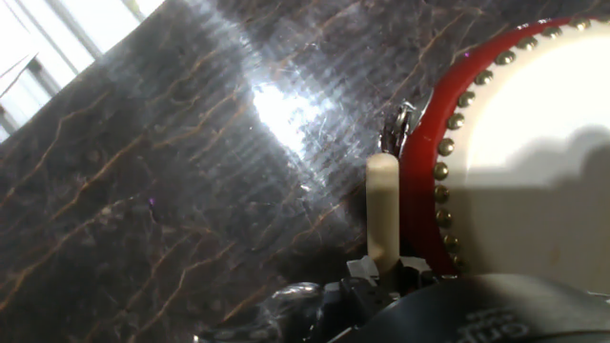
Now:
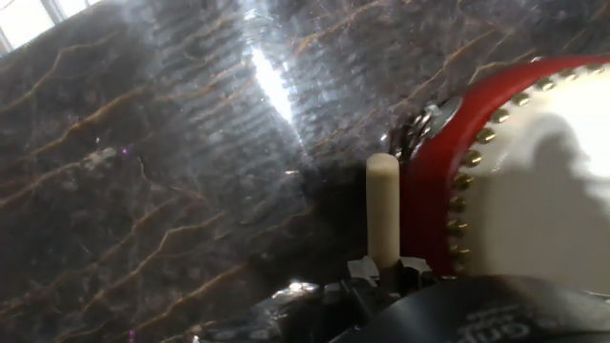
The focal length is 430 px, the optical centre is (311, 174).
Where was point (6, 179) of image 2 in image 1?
[31, 246]
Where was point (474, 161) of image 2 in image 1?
[449, 149]
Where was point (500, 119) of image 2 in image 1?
[468, 102]
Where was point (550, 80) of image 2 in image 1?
[511, 52]
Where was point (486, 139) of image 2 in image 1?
[457, 125]
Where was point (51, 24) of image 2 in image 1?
[49, 97]
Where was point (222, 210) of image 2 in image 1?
[232, 240]
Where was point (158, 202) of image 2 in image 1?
[171, 243]
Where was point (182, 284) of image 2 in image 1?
[206, 318]
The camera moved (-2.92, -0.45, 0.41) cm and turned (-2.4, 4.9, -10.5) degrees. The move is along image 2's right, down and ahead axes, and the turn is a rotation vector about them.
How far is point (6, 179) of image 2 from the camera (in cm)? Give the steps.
In image 1: (31, 246)
Lens distortion: small
With the camera's turn undone = (31, 246) rotated by (2.4, -4.9, 10.5) degrees = (-31, 173)
Disparity in x = -31 - 6 = -37 px
Pixels from centre = -31 - 311 = -342 px
Depth = (focal length * move right - pixels from centre * move ahead) / disparity = (430 * (-2.92) - (-342) * 0.41) / (-37) = (-1255.6 - (-140.22)) / (-37) = -1115.38 / (-37) = 30.1 cm
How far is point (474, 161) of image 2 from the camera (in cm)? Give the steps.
In image 1: (449, 149)
Lens distortion: small
With the camera's turn undone = (449, 149) rotated by (2.4, -4.9, 10.5) degrees = (414, 154)
Disparity in x = 414 - 474 = -60 px
Pixels from centre = 414 - 311 = 103 px
Depth = (focal length * move right - pixels from centre * move ahead) / disparity = (430 * (-2.92) - 103 * 0.41) / (-60) = (-1255.6 - 42.23) / (-60) = -1297.83 / (-60) = 21.6 cm
